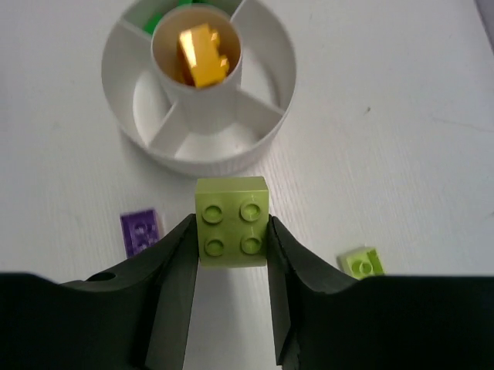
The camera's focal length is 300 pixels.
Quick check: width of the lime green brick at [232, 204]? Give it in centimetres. 3.1 centimetres.
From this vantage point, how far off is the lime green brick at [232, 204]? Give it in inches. 5.2 inches.
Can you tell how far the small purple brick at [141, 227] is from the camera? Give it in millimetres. 279 millimetres.
